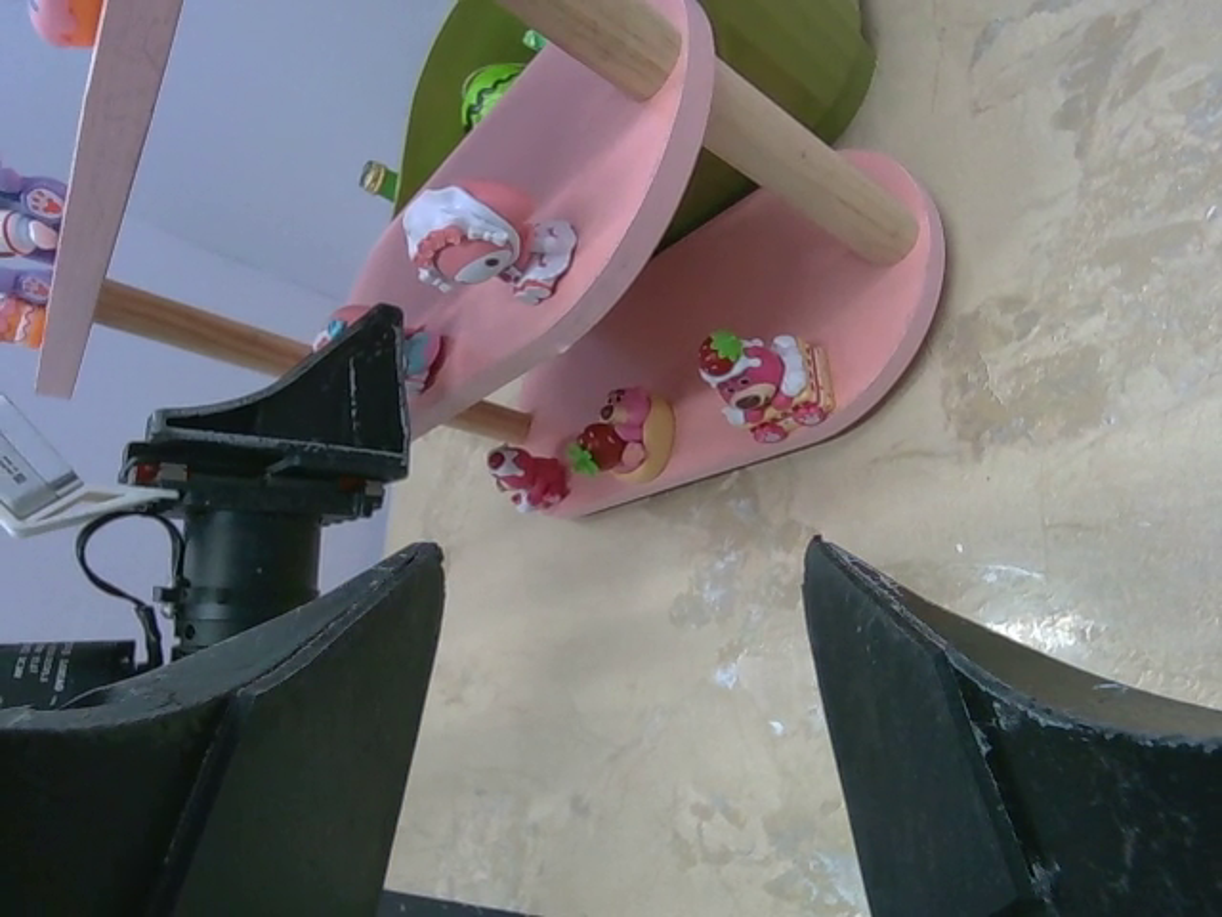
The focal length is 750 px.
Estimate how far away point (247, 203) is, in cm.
86.5
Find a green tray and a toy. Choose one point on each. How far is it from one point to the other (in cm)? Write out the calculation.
Green tray: pixel (799, 48), depth ≈ 42.3 cm
Toy: pixel (774, 386), depth ≈ 37.8 cm
Difference across the image ≈ 19.9 cm
Depth difference = 42.3 - 37.8 = 4.5 cm
Total distance = sqrt(difference across the image^2 + depth difference^2) = sqrt(19.9^2 + 4.5^2) = 20.4 cm
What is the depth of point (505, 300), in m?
0.34
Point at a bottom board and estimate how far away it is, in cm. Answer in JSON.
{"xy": [757, 272], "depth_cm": 46.5}
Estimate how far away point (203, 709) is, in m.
0.07
